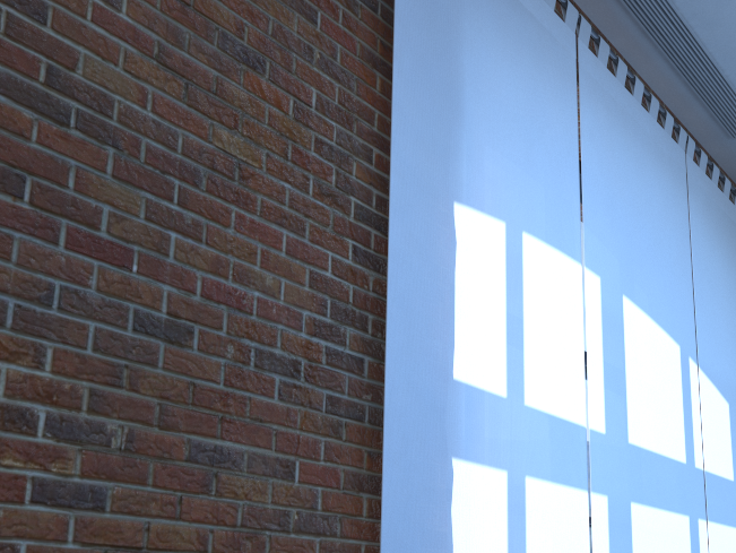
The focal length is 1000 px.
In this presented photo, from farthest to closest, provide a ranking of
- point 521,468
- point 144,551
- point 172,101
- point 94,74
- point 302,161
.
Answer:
1. point 521,468
2. point 302,161
3. point 172,101
4. point 94,74
5. point 144,551

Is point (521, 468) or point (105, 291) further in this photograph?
point (521, 468)

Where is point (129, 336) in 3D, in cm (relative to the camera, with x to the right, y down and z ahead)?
(-52, 13, 223)

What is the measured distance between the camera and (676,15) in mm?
4776

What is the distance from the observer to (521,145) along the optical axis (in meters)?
3.77

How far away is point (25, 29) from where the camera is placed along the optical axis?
217 centimetres

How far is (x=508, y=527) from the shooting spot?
127 inches

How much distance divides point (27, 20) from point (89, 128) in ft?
0.79

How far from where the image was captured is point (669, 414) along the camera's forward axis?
4.56 meters

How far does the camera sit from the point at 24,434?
1.98 metres

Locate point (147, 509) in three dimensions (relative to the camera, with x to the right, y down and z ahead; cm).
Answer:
(-47, 50, 217)

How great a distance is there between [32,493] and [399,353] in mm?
1203

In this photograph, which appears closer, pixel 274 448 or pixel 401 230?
pixel 274 448

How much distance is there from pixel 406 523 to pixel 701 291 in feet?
9.96

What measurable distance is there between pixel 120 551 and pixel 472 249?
5.40 ft

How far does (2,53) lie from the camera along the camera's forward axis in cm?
211

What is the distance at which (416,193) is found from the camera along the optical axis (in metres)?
3.12

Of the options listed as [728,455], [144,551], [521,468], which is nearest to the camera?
[144,551]

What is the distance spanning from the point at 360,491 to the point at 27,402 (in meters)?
1.05

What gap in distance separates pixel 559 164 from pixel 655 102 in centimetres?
133

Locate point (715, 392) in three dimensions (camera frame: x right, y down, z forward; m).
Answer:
(1.83, 0.61, 5.15)

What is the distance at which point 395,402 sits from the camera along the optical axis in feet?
9.30

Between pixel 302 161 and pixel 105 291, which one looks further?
pixel 302 161
